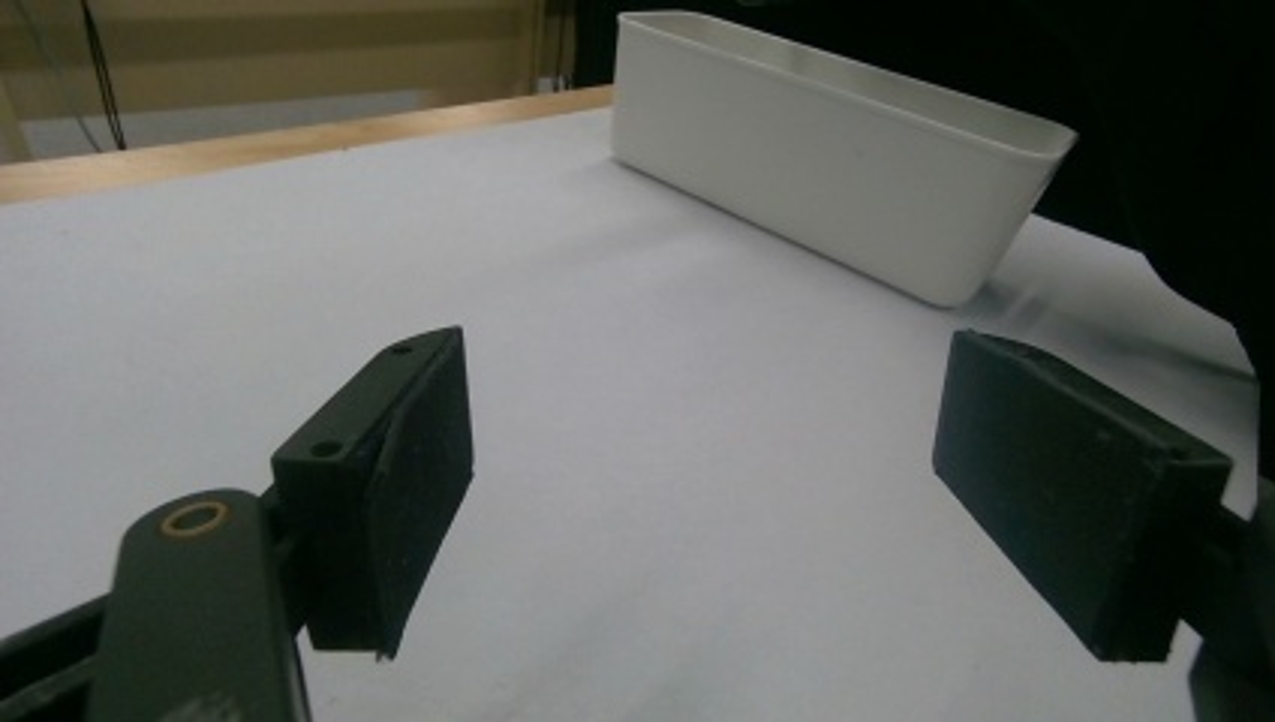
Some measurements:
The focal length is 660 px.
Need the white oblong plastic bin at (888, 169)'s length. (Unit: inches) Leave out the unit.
10.3
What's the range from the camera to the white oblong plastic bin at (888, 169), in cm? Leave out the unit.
34.9
